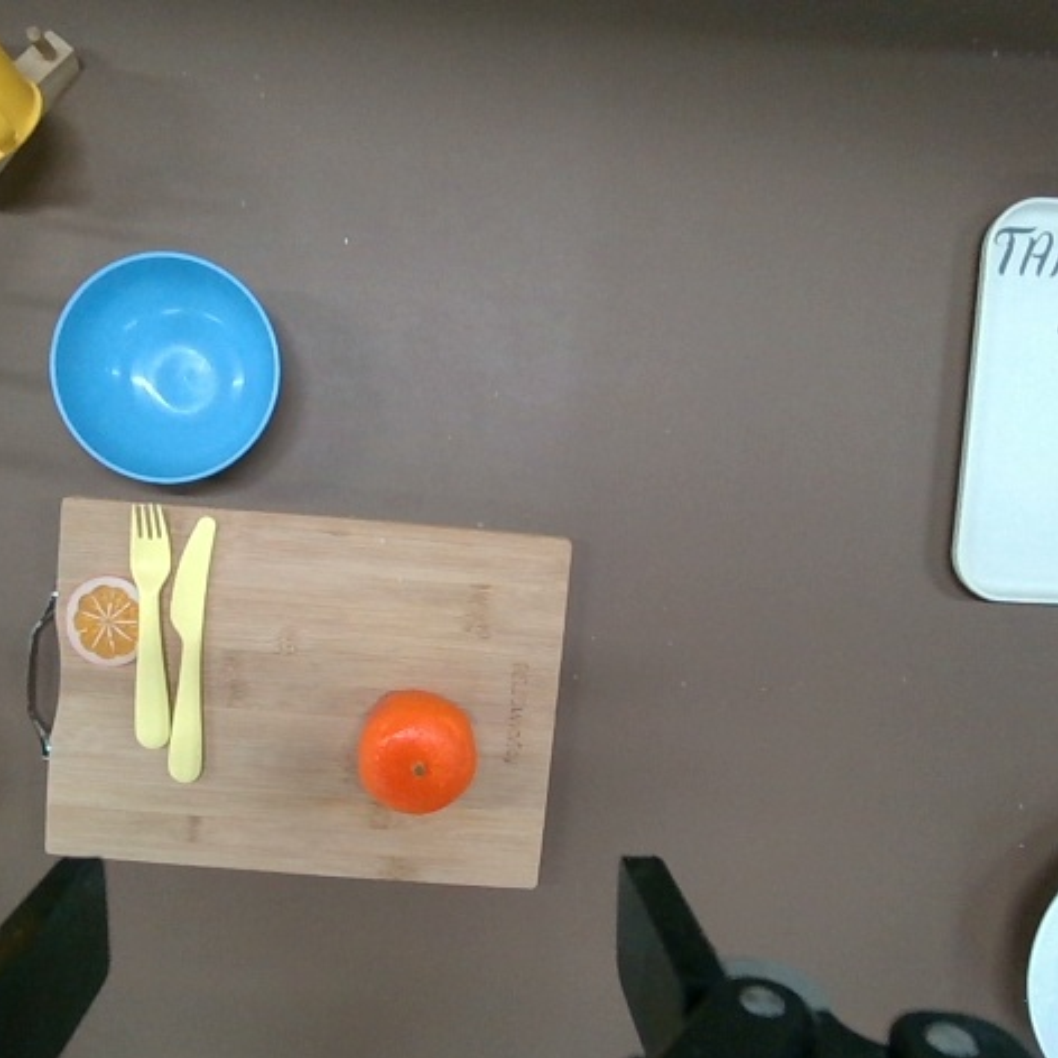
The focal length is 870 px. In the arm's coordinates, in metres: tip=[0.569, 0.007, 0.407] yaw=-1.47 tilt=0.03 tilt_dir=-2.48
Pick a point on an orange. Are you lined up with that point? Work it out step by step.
Orange: at (418, 752)
Spot straight below the gripper: (394, 574)
Error right in the image ≈ 0.012 m
Error up in the image ≈ -0.098 m
Image right, in the arm's axes = (cos(yaw), sin(yaw)) = (cos(-1.47), sin(-1.47)) = (0.101, -0.995)
Image up, in the arm's axes = (-sin(yaw), cos(yaw)) = (0.995, 0.101)
Move = error right · image right + error up · image up = 0.012 · (0.101, -0.995) + (-0.098) · (0.995, 0.101) = (-0.096, -0.022) m
New position = tip + move = (0.569, 0.007) + (-0.096, -0.022) = (0.473, -0.015) m
Length of the move = √((-0.096)² + (-0.022)²) = 0.098 m
Lined up (within 0.02 m)? 0.098 ≥ 0.02, so no
